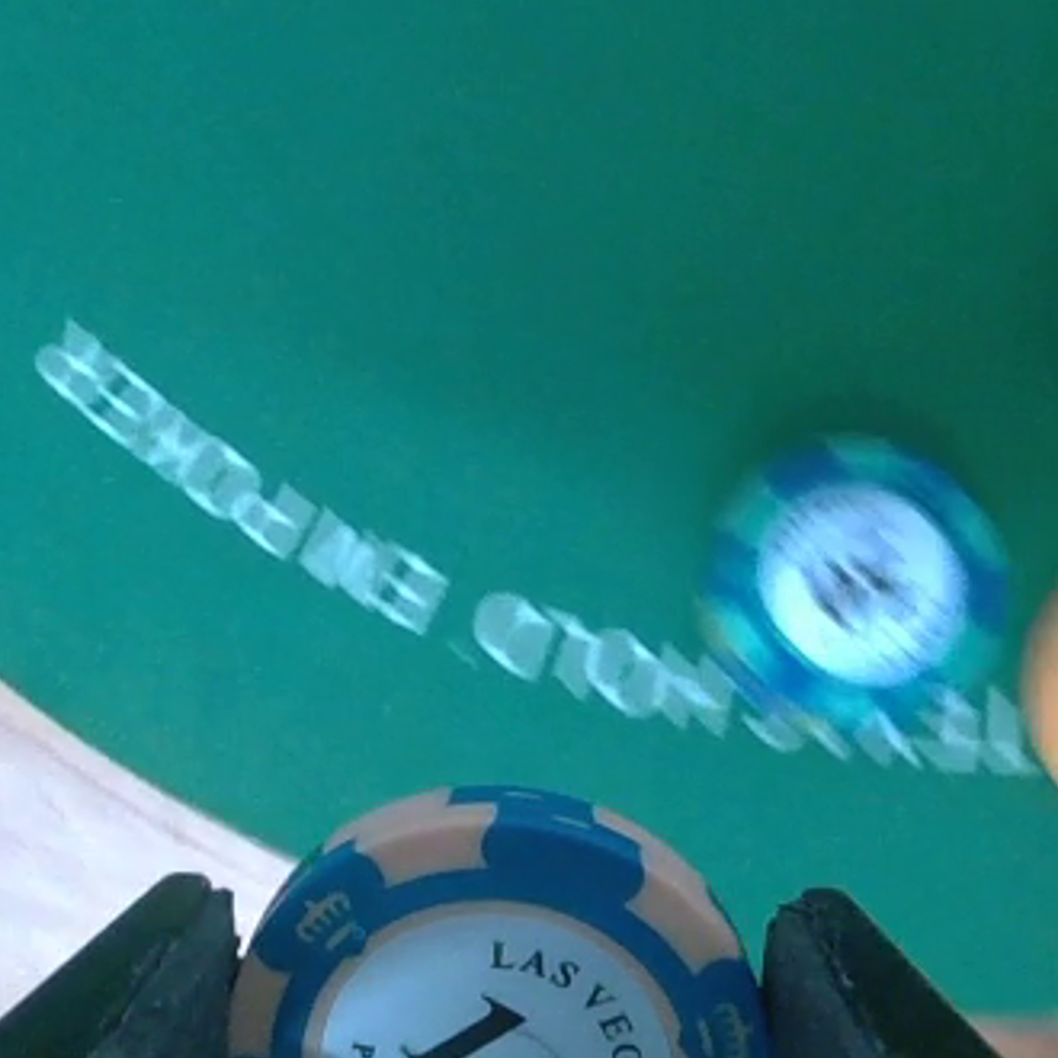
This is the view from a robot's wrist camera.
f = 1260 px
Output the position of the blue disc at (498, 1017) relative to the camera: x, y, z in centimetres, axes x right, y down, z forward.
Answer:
(0.0, 3.6, 8.9)
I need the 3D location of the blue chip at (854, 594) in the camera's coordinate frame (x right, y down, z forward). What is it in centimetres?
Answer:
(5.1, 1.2, 18.0)
